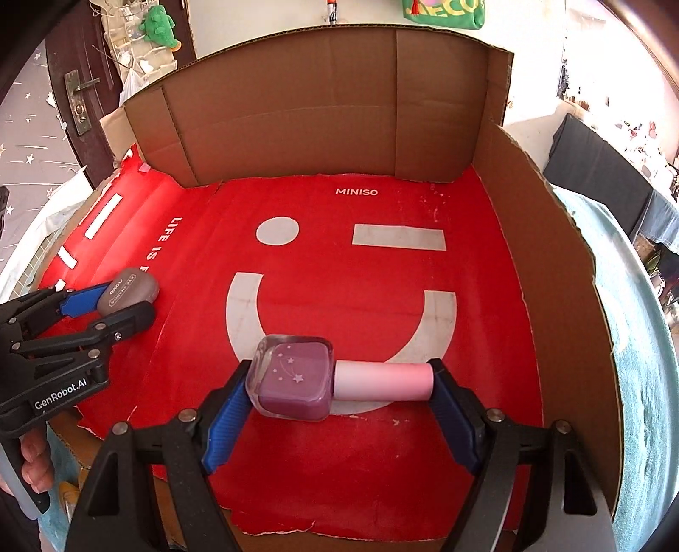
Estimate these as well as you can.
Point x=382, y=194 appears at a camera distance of 0.202m.
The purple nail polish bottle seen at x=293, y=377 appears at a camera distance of 0.098m.
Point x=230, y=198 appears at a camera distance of 0.216m.
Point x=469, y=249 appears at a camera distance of 0.158m.
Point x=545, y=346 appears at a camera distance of 0.087m.
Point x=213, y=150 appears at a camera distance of 0.207m.
